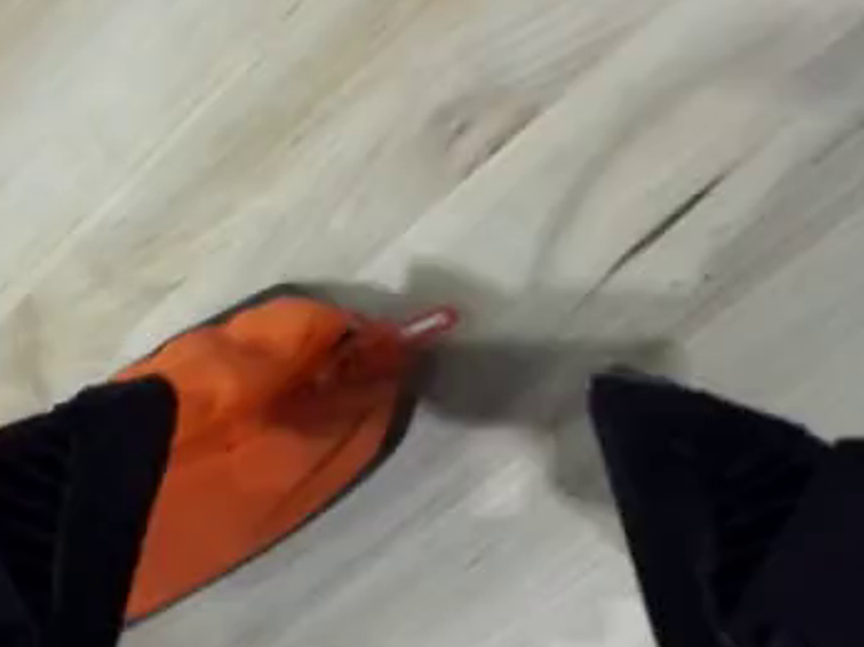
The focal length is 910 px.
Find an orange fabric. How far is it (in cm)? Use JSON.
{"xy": [285, 377], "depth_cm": 30.1}
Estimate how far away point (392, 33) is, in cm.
33.7
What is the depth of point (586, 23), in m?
0.31
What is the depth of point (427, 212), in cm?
33.5
